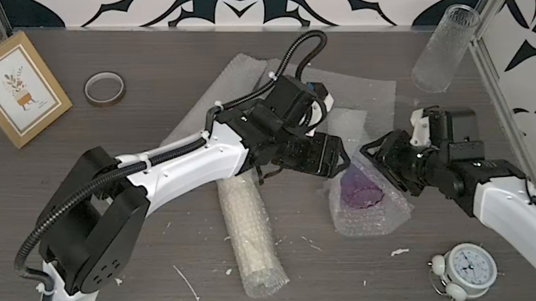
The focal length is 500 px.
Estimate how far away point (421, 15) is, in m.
1.241
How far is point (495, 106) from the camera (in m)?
1.130
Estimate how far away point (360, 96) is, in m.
1.102
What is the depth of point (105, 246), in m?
0.487
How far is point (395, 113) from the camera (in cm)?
105.2
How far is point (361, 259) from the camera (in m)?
0.885
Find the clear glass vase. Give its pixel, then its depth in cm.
(436, 64), 109.0 cm
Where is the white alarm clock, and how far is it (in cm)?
(467, 271), 82.6 cm
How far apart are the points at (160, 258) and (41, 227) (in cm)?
48.1
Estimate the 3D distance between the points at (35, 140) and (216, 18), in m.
0.520
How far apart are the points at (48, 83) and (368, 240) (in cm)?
69.7
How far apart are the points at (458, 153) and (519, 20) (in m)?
0.585
